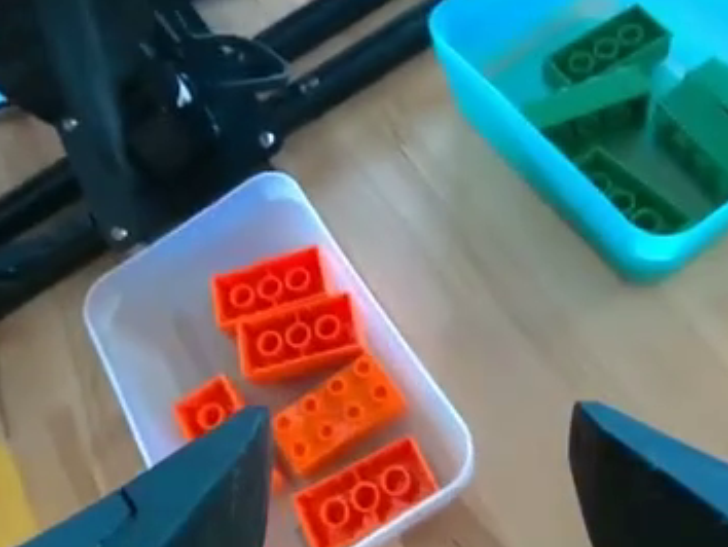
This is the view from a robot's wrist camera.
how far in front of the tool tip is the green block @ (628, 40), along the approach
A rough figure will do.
31 centimetres
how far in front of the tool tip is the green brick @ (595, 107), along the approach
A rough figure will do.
27 centimetres
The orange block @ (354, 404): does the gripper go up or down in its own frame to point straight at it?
down
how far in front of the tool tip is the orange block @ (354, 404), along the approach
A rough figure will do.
19 centimetres
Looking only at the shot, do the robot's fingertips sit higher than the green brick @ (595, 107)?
no
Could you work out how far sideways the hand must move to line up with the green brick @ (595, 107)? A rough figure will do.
right 11 centimetres
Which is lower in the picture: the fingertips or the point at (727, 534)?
the point at (727, 534)
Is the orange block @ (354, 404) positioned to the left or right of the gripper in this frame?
left
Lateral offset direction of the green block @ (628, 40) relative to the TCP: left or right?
right
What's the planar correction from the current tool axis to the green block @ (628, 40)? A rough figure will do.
right 14 centimetres / up 7 centimetres
